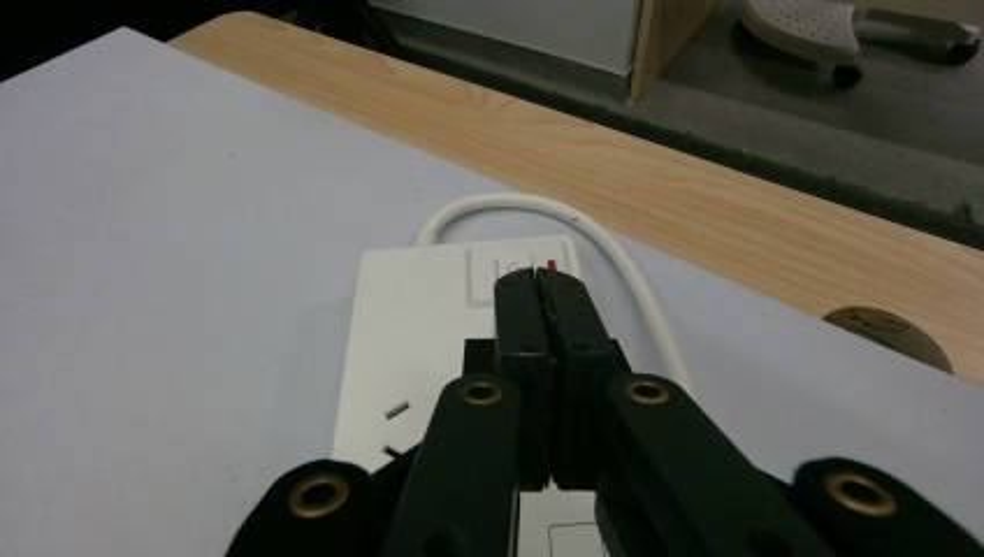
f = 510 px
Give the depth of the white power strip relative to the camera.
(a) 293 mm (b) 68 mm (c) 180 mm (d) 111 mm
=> (c) 180 mm
